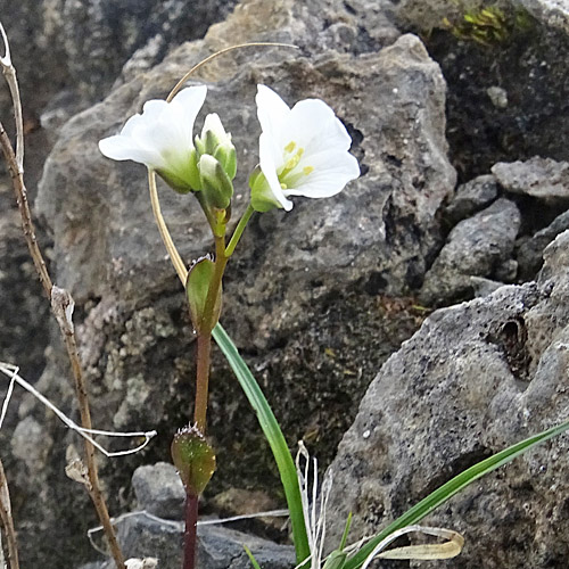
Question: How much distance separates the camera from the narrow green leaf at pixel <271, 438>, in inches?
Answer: 4.6

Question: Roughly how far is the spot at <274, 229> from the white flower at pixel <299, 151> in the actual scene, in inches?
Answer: 1.9

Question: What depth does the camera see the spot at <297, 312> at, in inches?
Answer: 5.8

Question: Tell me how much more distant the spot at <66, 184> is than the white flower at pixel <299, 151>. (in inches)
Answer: 2.5

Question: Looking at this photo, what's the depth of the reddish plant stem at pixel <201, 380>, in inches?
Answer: 4.1

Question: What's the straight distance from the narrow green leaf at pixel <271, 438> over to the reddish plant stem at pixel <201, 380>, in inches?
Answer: 0.7

